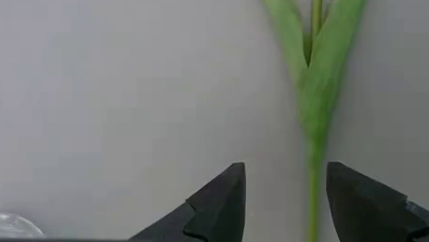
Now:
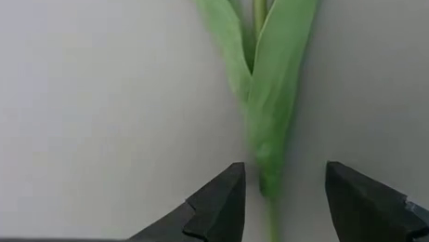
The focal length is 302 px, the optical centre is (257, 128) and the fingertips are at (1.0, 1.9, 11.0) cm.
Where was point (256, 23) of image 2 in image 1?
[313, 31]
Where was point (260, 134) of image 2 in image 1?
[310, 112]
